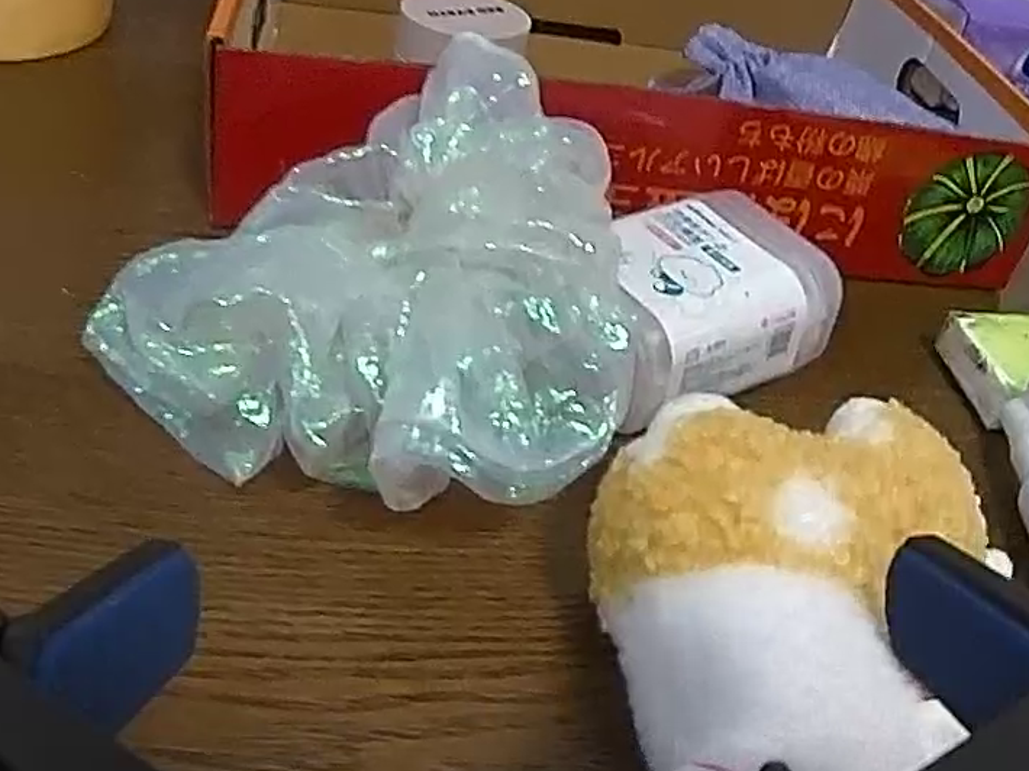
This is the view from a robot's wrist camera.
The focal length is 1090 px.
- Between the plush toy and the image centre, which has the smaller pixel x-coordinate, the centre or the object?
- the centre
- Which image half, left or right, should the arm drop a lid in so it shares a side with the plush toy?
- right
